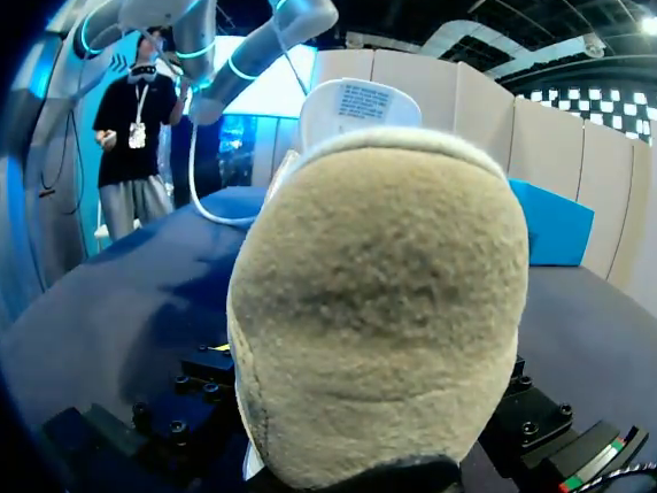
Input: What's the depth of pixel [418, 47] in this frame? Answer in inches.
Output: Roughly 163.9 inches.
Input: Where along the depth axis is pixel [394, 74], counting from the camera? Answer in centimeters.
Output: Estimated at 149.0 centimeters.
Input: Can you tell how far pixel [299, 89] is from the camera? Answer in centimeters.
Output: Close to 155.6 centimeters.
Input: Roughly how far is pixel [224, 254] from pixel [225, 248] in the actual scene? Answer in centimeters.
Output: That's roughly 1.9 centimeters.
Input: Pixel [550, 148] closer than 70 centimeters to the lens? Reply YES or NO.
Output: NO
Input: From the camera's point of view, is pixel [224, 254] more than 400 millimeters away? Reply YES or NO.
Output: NO
